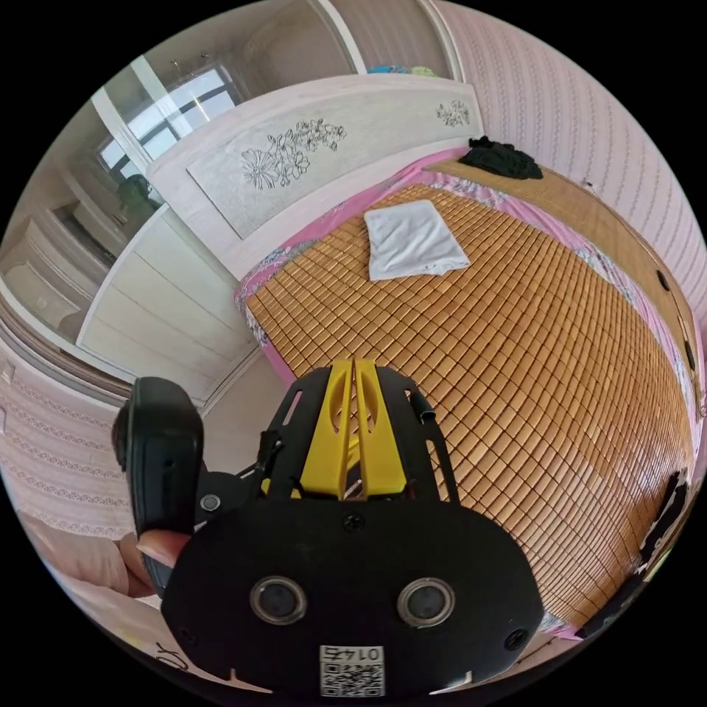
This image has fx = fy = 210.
1. I need the actual distance from pixel [490, 269] to pixel [431, 227], not the on-screen one.
It comes to 22.3 centimeters.
2. In this picture, how far from the camera is pixel [464, 484]?
Approximately 28.9 centimeters.
3. Can you measure pixel [509, 434] to pixel [389, 283]?
Roughly 43.1 centimeters in a straight line.
4. Pixel [490, 269] is how far from the camera?
Roughly 43.9 centimeters from the viewpoint.
5. I want to know how far pixel [219, 377] is from the camera.
Close to 119.0 centimeters.
6. whats closer to the camera pixel [431, 227] or pixel [509, 434]
Pixel [509, 434] is closer to the camera.
